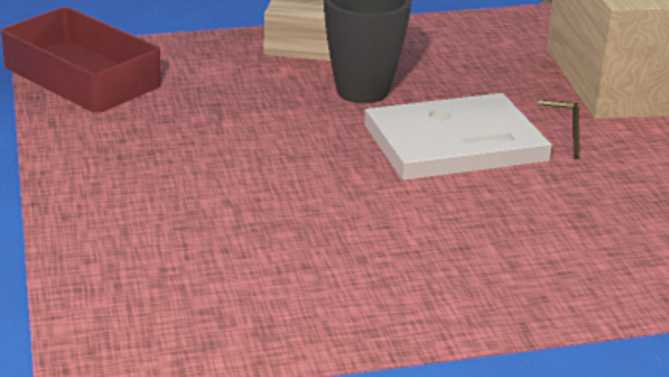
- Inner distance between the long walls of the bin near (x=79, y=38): 5.0 centimeters
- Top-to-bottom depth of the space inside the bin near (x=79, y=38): 2.3 centimeters
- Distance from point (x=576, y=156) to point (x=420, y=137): 8.8 centimeters
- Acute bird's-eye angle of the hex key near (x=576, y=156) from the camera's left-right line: 81°
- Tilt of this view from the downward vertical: 59°
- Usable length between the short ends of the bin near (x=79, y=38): 9.2 centimeters
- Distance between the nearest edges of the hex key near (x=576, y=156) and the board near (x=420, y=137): 1.4 centimeters
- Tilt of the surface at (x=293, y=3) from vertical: 90°
